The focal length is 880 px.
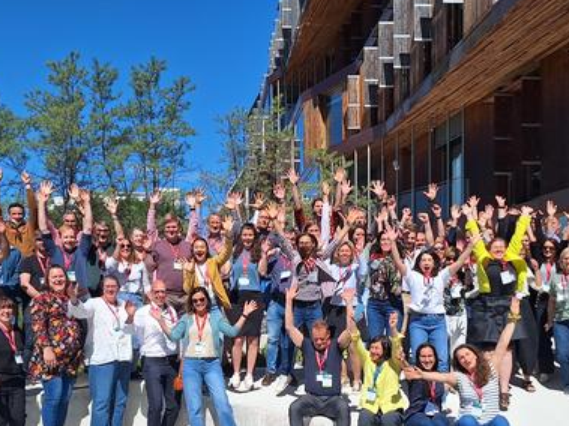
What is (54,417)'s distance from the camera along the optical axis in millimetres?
8936

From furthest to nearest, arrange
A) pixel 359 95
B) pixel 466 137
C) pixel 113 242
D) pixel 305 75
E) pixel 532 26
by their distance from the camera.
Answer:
pixel 305 75 > pixel 359 95 > pixel 466 137 > pixel 532 26 > pixel 113 242

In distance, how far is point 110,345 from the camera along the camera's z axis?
9062 millimetres

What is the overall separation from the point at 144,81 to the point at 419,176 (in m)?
14.1

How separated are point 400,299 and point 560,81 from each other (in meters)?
9.67

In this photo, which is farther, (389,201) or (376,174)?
(376,174)

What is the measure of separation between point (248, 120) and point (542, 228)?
65.5 feet

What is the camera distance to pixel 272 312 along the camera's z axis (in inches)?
403

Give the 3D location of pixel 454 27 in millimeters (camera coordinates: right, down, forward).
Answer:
(3186, -3485, 16524)

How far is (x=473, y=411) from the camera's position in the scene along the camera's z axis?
308 inches

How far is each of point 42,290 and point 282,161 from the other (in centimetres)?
2037

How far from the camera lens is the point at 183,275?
382 inches

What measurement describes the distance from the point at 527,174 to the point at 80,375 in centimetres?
1233

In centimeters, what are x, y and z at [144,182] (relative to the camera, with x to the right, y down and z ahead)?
(-565, -124, 3536)

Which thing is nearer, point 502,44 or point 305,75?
point 502,44

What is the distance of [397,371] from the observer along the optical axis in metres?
8.51

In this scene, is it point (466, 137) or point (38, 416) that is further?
point (466, 137)

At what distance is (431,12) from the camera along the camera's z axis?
58.8 feet

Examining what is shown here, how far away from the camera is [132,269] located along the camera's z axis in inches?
397

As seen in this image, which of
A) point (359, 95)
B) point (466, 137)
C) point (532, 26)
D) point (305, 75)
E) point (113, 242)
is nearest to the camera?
point (113, 242)

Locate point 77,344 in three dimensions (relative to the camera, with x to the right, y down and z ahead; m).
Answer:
(-2.10, 1.33, 8.86)

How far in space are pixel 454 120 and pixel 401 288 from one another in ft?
47.4

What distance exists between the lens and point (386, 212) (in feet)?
38.4
